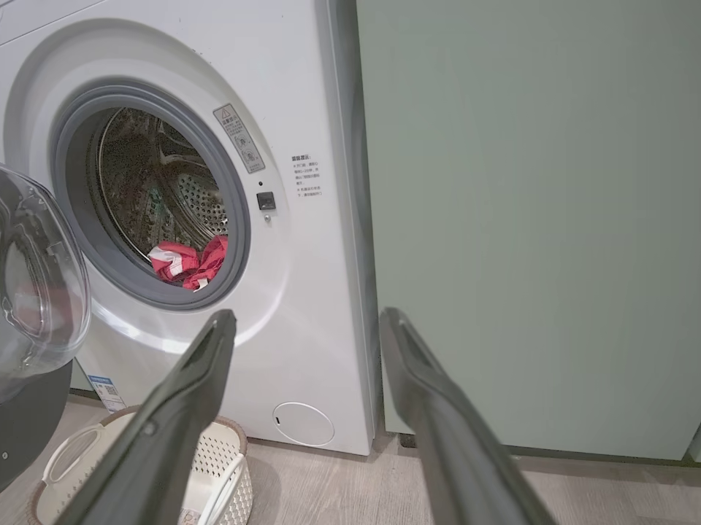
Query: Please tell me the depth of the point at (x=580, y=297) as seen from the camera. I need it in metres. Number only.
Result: 0.460
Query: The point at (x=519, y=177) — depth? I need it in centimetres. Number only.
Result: 41.6
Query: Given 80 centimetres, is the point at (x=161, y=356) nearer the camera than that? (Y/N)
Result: Y
